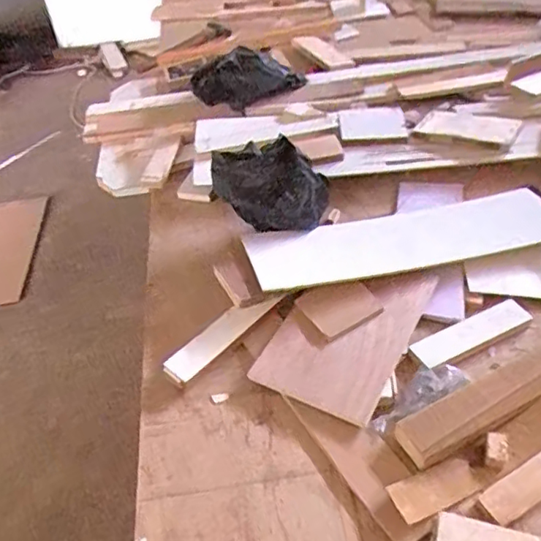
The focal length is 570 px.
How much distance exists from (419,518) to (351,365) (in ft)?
0.69

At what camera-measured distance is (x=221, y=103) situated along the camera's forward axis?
4.331ft

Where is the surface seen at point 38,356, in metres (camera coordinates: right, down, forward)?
(-0.753, 0.279, 1.852)

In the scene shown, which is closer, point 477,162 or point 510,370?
point 510,370

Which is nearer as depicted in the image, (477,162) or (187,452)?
(187,452)

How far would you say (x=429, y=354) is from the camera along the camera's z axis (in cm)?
78.1

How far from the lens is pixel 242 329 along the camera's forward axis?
32.83 inches

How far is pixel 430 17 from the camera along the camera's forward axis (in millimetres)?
1624

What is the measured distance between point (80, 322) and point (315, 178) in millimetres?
1195

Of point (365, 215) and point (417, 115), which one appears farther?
point (417, 115)

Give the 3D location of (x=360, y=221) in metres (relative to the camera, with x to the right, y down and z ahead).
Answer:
(0.150, -0.081, 0.950)

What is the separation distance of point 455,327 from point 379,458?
228 millimetres

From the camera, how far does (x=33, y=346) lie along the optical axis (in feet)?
6.19

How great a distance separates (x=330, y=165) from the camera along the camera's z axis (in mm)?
1034

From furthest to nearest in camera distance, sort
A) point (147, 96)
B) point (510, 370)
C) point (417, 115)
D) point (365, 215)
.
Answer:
point (147, 96)
point (417, 115)
point (365, 215)
point (510, 370)

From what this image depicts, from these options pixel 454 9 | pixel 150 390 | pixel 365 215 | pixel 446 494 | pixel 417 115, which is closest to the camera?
pixel 446 494

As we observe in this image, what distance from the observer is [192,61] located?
156.2cm

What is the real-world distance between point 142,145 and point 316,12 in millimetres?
798

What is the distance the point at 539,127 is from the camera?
1122 millimetres

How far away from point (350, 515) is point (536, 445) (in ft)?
0.79

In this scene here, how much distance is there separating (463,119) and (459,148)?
98 millimetres

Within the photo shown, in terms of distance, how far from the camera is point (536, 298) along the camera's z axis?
846 mm

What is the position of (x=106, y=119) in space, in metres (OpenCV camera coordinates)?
(-0.367, -0.338, 1.277)
